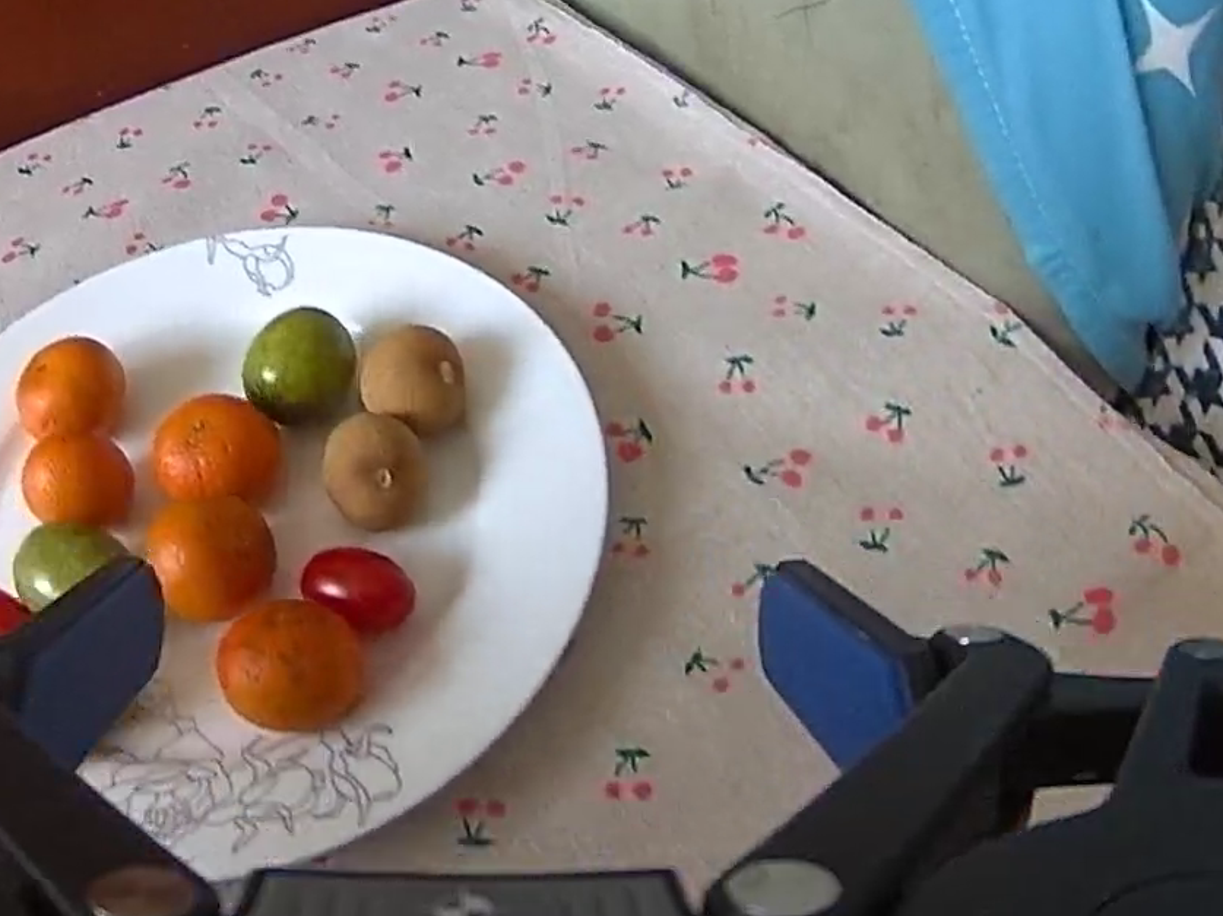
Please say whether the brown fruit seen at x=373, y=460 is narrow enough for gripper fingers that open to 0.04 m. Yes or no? yes
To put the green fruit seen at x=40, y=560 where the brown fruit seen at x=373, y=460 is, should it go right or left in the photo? right
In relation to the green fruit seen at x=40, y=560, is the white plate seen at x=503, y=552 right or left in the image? right
